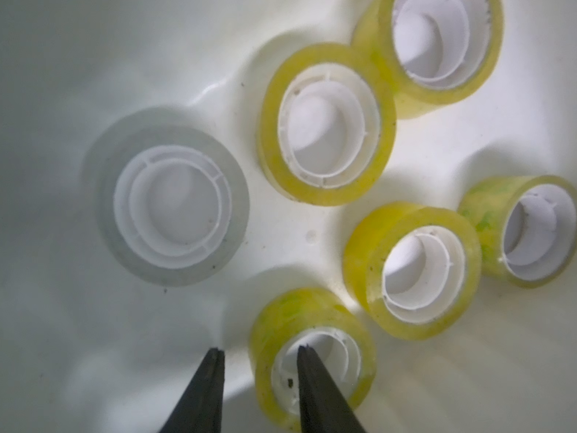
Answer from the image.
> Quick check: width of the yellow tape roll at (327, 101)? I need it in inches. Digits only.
1.9
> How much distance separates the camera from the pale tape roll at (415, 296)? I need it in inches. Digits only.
4.4
